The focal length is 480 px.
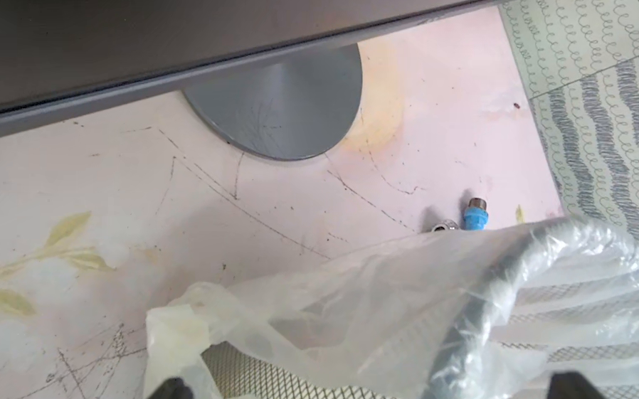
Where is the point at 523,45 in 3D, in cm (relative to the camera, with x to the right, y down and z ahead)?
(35.8, -25.3, 78.0)

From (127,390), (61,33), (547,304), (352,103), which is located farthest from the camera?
(352,103)

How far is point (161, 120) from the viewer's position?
1.219 ft

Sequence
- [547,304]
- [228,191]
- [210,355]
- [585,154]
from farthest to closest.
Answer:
[585,154], [228,191], [547,304], [210,355]

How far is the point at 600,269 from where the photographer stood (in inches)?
7.91

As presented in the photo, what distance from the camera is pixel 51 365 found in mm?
314

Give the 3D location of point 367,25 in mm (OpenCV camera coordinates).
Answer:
(26, -88, 245)

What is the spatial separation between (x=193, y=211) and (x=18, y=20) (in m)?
0.282

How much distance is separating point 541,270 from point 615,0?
2.217 feet

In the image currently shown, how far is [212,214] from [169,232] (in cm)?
3.4

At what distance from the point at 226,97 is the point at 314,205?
116mm

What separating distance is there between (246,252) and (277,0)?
0.866 feet

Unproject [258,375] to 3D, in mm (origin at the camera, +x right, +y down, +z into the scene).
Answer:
(-19, 53, 170)

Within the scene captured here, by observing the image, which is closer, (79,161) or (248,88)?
(79,161)

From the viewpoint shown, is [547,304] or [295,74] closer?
[547,304]

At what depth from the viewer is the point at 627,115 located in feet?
2.185

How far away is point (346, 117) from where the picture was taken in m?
0.464

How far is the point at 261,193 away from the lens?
1.341ft

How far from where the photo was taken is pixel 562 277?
0.696 ft

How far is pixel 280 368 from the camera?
0.531ft

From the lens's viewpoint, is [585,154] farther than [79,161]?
Yes

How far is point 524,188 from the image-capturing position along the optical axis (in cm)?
62.8

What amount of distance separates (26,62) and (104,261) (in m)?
0.239
